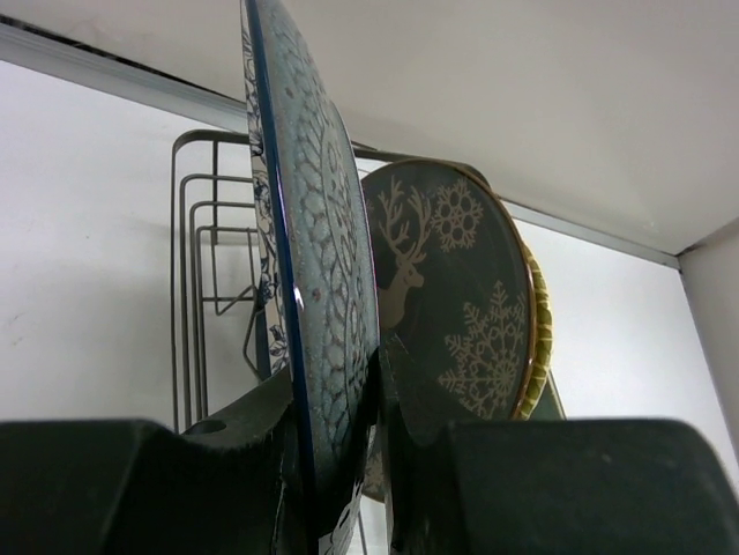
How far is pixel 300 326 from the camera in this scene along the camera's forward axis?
0.088 metres

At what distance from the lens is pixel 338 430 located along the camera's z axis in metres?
0.096

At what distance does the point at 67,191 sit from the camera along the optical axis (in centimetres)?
35.4

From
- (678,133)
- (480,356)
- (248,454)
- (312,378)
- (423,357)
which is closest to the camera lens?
(248,454)

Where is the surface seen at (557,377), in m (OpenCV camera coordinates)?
(0.194, 0.101, 0.476)

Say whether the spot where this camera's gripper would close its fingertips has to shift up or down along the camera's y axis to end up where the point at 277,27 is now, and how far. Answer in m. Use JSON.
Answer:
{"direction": "up", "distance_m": 0.076}

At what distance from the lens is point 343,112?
46.8 cm

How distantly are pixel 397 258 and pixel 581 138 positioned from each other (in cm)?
32.2

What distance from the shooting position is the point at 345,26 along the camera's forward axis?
1.271 feet

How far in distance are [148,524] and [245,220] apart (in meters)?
0.393

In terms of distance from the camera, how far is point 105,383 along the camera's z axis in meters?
0.311

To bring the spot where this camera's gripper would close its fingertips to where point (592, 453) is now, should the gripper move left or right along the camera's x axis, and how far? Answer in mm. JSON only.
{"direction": "right", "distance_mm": 21}

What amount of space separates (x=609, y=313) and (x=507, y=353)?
39.7cm

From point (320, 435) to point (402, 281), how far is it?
0.700 feet

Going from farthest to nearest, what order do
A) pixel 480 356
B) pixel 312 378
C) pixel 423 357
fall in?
pixel 423 357, pixel 480 356, pixel 312 378

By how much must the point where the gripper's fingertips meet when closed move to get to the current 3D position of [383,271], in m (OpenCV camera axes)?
(0.013, -0.026, 0.159)

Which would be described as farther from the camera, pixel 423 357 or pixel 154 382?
pixel 154 382

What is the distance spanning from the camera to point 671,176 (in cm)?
54.7

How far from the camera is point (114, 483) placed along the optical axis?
0.031 meters

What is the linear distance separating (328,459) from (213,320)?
0.292 meters

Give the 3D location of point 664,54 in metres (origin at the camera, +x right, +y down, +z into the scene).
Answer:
(0.265, -0.204, 0.408)

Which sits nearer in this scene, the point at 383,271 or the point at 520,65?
the point at 383,271

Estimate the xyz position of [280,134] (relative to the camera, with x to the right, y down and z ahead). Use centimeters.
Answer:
(-1.8, -2.9, 8.9)

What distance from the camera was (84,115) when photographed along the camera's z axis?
386mm

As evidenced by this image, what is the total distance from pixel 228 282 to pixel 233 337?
0.047 m

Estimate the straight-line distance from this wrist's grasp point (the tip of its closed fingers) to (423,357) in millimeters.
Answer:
134

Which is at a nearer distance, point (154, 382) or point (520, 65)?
point (154, 382)
